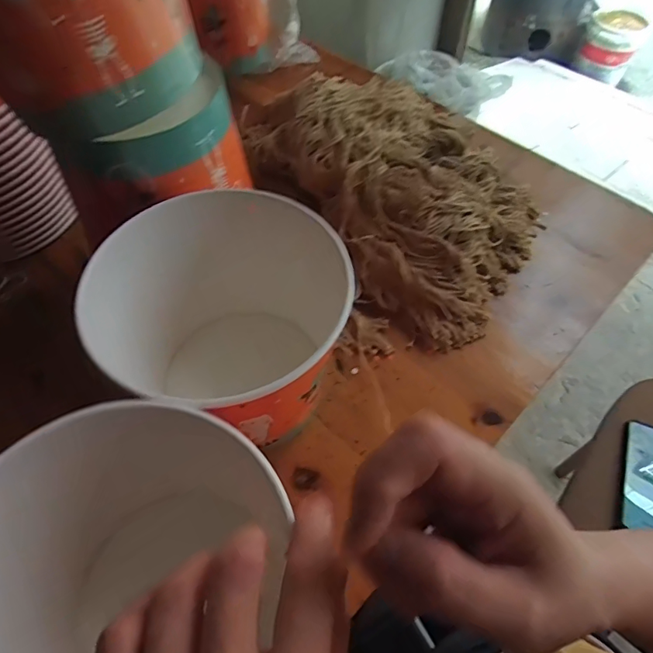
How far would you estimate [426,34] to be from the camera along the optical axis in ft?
4.560

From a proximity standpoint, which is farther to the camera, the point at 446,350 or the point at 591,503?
the point at 591,503

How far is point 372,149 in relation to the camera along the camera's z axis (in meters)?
0.464

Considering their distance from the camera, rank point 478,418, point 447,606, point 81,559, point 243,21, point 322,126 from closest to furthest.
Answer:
point 447,606
point 81,559
point 478,418
point 322,126
point 243,21

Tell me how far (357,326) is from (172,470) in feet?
0.631

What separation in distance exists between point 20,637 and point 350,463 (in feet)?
0.723

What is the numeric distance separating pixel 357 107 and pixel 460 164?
128 mm

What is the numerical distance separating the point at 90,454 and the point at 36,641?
95 mm

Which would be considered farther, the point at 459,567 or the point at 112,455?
the point at 112,455

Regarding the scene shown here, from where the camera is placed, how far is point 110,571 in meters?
0.274

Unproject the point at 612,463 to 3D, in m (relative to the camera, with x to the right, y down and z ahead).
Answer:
(0.397, 0.190, 0.652)

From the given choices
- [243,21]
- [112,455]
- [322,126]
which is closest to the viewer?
[112,455]

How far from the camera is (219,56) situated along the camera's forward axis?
0.618 meters

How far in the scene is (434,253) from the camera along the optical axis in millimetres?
416

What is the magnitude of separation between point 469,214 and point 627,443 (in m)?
0.467

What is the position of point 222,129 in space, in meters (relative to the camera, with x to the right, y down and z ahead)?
(-0.076, -0.143, 0.341)

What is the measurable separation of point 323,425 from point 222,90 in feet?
0.872

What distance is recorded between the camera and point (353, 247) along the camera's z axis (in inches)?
17.11

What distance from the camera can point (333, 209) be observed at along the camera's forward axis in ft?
1.556

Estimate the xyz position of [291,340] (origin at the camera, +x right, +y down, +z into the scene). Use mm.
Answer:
(-30, 13, 414)

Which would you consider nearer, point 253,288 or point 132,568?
point 132,568

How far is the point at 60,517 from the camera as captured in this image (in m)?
0.268

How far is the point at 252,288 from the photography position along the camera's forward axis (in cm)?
39.2
